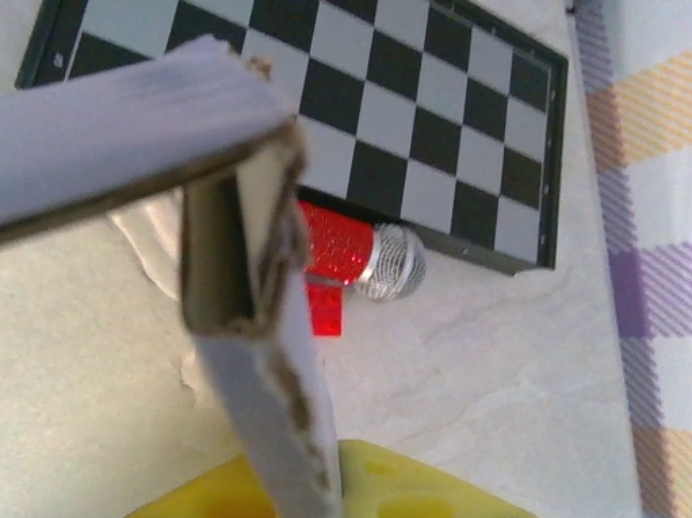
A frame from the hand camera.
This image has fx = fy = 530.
**What distance separates point x=653, y=200 from the camera? Round it.**
21 inches.

**What distance separates the small red studded plastic brick at x=325, y=310 from the camera? Round it.**
13 inches.

**What distance separates the black-and-white chequered board at x=339, y=62 from the camera? Round it.**
13 inches.

**What distance separates point x=604, y=142 from the camera? Round it.**
23 inches.

